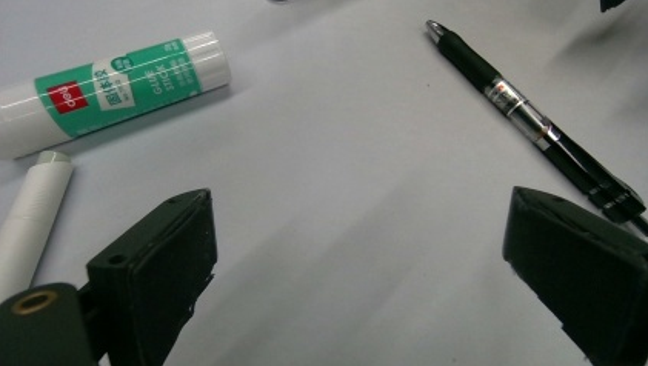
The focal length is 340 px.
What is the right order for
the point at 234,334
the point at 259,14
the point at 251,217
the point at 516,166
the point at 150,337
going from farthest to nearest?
the point at 259,14, the point at 516,166, the point at 251,217, the point at 234,334, the point at 150,337

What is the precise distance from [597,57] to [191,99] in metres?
0.235

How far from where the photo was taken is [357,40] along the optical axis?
0.626 feet

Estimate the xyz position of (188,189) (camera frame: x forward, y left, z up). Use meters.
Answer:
(0.139, 0.056, -0.003)

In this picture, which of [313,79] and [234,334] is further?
[313,79]

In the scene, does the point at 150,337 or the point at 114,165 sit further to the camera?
the point at 114,165

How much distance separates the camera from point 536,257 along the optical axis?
3.10 inches

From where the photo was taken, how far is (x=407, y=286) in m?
0.126

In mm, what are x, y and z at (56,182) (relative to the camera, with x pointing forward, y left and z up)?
(130, 105, 0)

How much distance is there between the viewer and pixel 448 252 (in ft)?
0.438

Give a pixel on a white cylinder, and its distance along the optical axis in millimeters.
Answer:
(30, 219), 121 millimeters

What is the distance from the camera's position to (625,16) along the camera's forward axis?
0.221m

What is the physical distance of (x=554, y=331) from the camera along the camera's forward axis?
4.79 inches

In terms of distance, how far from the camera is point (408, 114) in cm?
16.7

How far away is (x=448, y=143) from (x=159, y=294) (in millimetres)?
138

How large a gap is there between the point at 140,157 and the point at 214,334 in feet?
0.268

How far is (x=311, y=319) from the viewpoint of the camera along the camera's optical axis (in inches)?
4.68

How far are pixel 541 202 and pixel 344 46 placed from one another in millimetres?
141
